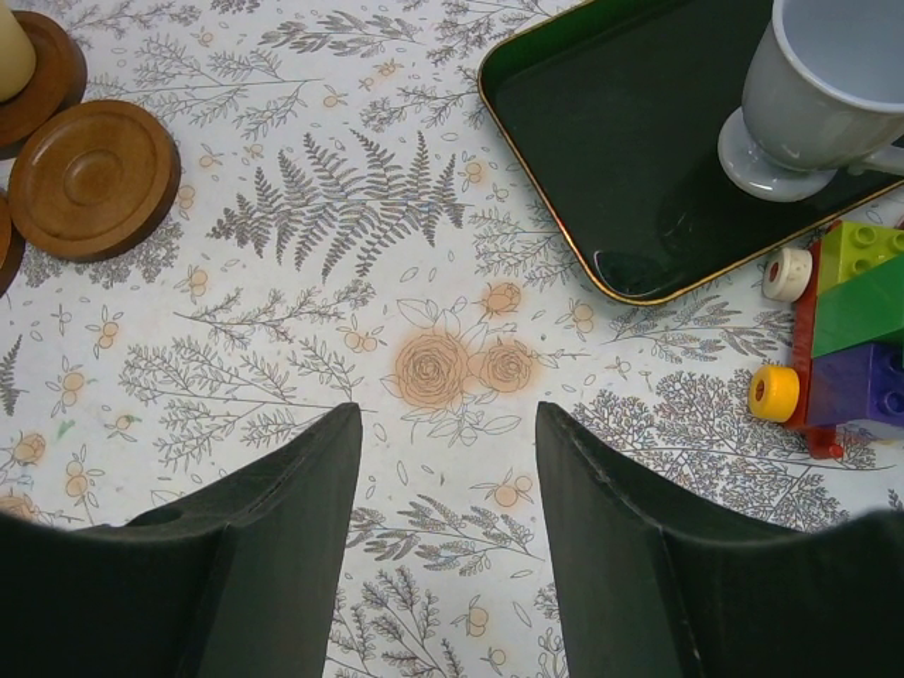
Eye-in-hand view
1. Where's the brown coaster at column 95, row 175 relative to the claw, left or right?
left
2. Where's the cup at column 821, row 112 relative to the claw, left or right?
right
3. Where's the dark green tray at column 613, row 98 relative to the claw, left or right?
right
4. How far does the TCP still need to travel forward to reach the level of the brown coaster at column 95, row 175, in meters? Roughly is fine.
0.23
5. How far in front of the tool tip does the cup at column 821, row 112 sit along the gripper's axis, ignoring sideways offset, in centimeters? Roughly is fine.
13
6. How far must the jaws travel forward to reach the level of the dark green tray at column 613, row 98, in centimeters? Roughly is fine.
25
